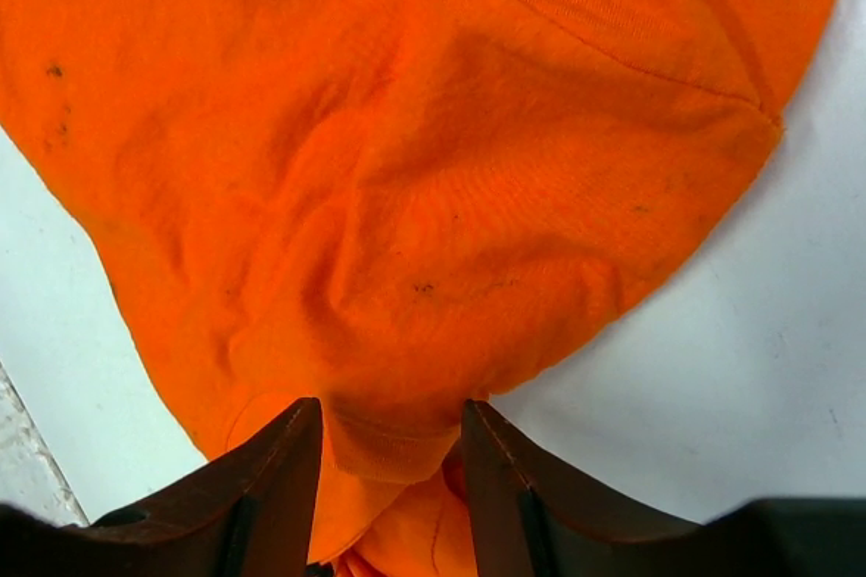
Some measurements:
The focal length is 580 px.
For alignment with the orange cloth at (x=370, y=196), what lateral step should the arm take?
left by 0.006 metres
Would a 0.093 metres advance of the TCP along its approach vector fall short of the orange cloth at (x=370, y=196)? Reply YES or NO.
NO
